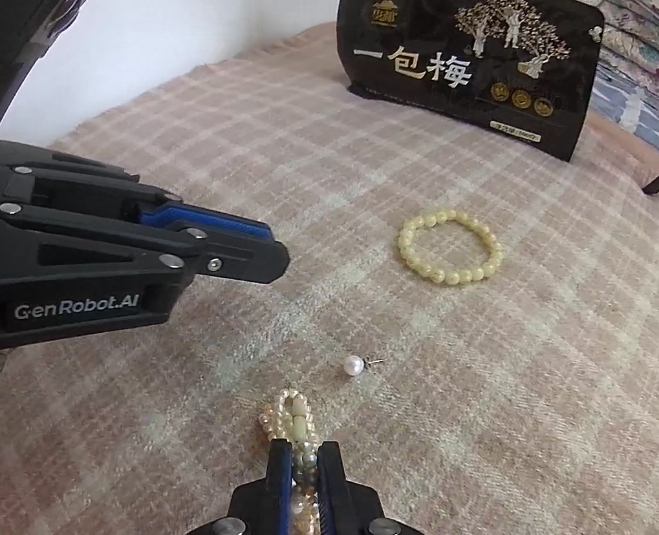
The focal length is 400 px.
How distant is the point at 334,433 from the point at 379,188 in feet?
0.546

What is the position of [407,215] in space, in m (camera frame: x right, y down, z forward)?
(0.047, -0.033, 0.240)

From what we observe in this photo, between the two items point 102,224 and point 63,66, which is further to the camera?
point 63,66

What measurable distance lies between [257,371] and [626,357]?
0.635 feet

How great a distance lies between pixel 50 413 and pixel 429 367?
0.607ft

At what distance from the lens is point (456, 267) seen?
0.210 m

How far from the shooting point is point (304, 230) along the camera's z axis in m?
0.231

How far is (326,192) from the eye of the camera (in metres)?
0.256

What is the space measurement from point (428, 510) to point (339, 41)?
390 millimetres

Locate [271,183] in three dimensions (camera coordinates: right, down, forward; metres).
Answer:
(-0.038, -0.057, 0.264)

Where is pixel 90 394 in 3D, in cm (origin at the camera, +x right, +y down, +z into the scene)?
(-11.6, 5.7, 16.1)

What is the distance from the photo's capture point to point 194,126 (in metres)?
0.338

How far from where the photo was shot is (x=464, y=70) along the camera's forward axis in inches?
12.34

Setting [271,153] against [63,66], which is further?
[63,66]

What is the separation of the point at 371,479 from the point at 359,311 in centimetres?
8.0

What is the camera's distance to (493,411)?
0.494ft

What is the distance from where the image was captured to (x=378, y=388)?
0.526 ft

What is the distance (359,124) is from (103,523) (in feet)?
1.078

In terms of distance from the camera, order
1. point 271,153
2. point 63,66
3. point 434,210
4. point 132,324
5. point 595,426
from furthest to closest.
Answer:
point 63,66, point 271,153, point 434,210, point 595,426, point 132,324

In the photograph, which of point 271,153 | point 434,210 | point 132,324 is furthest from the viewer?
point 271,153

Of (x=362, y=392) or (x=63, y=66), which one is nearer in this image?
(x=362, y=392)

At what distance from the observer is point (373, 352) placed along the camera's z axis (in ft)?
0.567

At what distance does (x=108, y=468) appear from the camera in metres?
0.136
